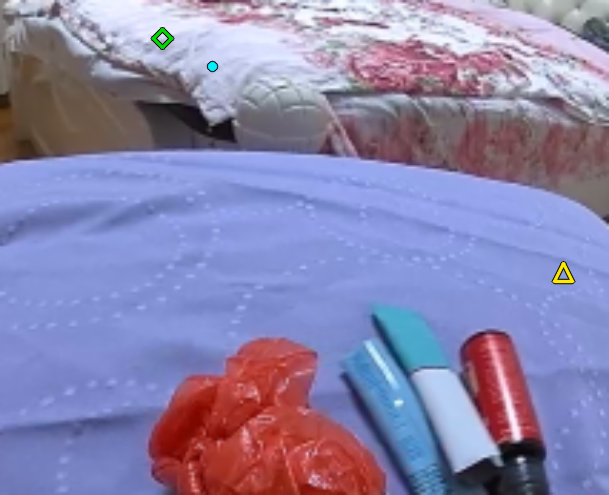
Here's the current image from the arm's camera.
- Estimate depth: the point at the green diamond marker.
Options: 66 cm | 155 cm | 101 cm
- 66 cm
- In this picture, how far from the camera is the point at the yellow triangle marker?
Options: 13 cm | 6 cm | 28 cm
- 28 cm
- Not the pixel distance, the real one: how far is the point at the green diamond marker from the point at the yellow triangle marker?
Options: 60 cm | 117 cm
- 60 cm
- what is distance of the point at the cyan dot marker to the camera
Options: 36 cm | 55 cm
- 55 cm
